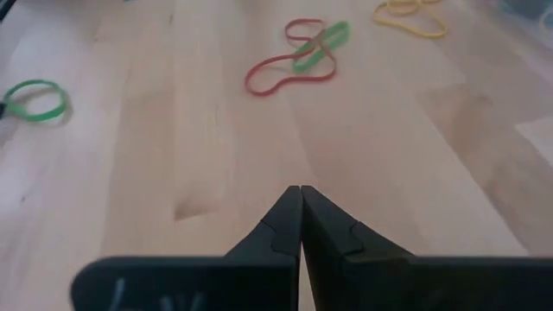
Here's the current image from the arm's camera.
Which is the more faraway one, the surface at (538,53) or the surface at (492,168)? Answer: the surface at (538,53)
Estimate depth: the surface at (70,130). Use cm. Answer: 24.0 centimetres
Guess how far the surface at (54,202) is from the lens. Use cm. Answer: 19.9 centimetres
